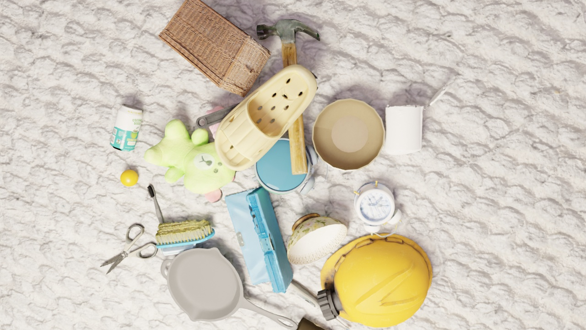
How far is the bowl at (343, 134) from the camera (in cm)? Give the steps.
Opposite edges: (312, 134), (384, 134)
Physical size parallel to the image plane ≈ 15.6 cm
Size in the image = 384 - 312 = 72 px
Focal length ≈ 420 px
Distance = focal length · physical size / size in the image = 420 · 15.6 / 72 = 91.0 cm
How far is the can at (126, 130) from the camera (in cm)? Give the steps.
Opposite edges: (132, 106), (120, 150)
Physical size parallel to the image plane ≈ 10.6 cm
Size in the image = √((132 - 120)² + (150 - 106)²) = 46 px
Distance = focal length · physical size / size in the image = 420 · 10.6 / 46 = 96.8 cm
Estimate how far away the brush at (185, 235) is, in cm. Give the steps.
Opposite edges: (156, 240), (214, 233)
Physical size parallel to the image plane ≈ 13.9 cm
Size in the image = √((214 - 156)² + (240 - 233)²) = 58 px
Distance = focal length · physical size / size in the image = 420 · 13.9 / 58 = 100.7 cm
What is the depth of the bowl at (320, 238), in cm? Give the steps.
Opposite edges: (289, 238), (344, 238)
Physical size parallel to the image plane ≈ 12.2 cm
Size in the image = 344 - 289 = 55 px
Distance = focal length · physical size / size in the image = 420 · 12.2 / 55 = 93.2 cm
